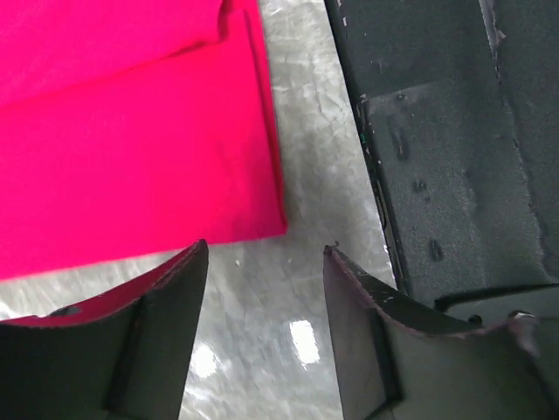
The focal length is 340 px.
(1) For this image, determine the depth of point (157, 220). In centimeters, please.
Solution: 19.8 centimeters
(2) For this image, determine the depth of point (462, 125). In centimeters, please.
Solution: 16.3 centimeters
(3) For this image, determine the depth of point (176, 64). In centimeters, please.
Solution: 18.8 centimeters
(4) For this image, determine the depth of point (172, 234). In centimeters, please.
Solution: 19.7 centimeters
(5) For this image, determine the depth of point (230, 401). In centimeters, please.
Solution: 19.8 centimeters
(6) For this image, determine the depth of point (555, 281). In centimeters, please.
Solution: 15.8 centimeters
